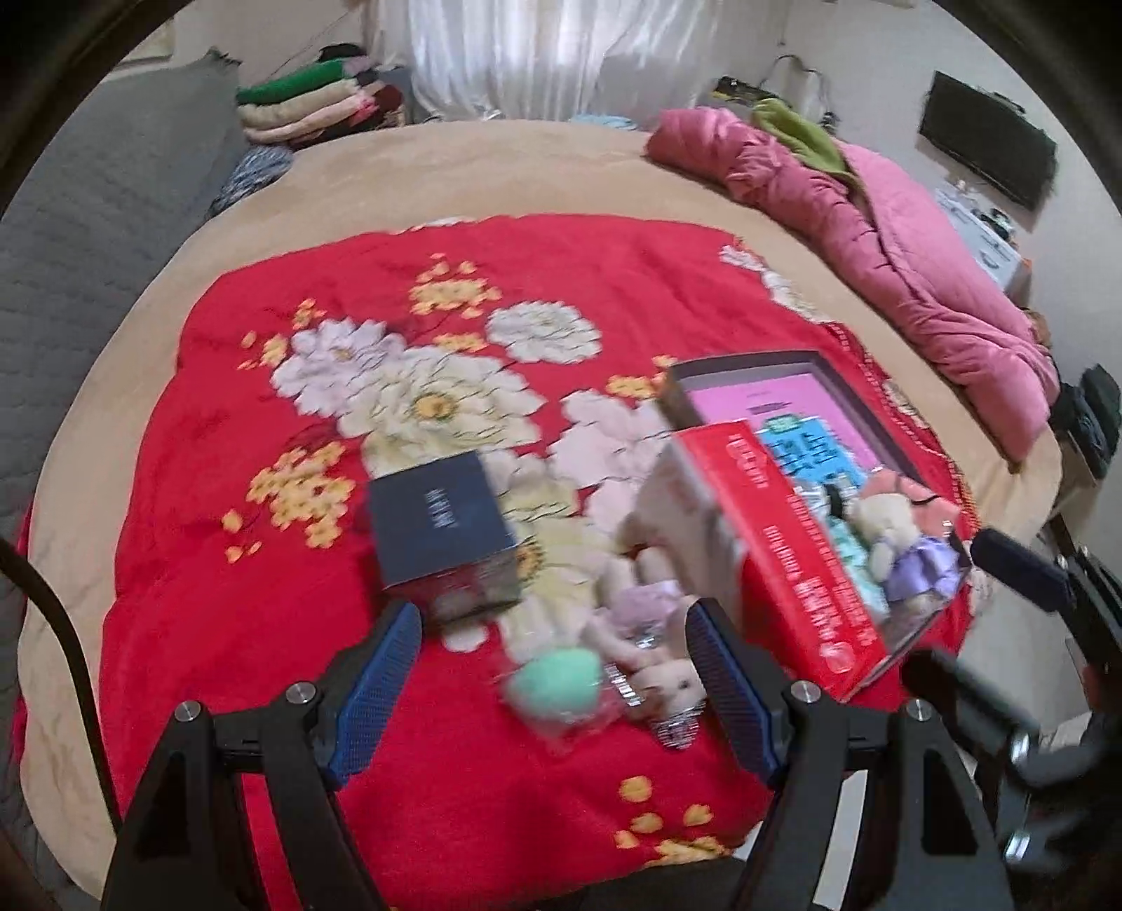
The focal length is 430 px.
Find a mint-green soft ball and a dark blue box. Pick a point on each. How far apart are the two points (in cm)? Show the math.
Mint-green soft ball: pixel (559, 685), depth ≈ 20.8 cm
Dark blue box: pixel (442, 536), depth ≈ 22.1 cm
Difference across the image ≈ 9.9 cm
Depth difference = 22.1 - 20.8 = 1.3 cm
Total distance = √(difference across the image² + depth difference²) = √(9.9² + 1.3²) = 10.0 cm
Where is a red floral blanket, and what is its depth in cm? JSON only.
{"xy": [519, 340], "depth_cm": 40.4}
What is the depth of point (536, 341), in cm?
40.5
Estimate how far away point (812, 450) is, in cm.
35.8
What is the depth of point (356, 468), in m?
0.304
